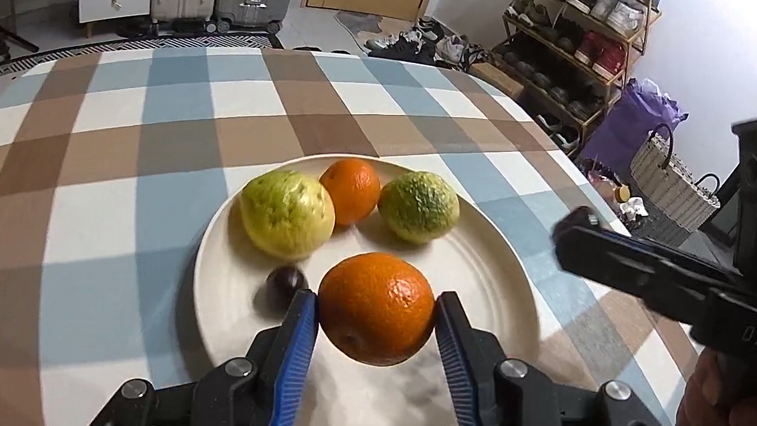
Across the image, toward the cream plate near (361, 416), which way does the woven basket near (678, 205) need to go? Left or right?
Left
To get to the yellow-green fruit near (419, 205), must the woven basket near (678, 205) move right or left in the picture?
Left
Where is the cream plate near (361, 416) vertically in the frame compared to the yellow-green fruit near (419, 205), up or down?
Down
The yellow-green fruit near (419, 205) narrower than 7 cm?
Yes
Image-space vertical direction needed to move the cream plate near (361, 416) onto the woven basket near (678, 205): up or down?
Up
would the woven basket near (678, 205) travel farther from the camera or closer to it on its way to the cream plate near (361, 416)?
Closer
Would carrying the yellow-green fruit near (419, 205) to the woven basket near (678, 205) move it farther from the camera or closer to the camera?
Farther
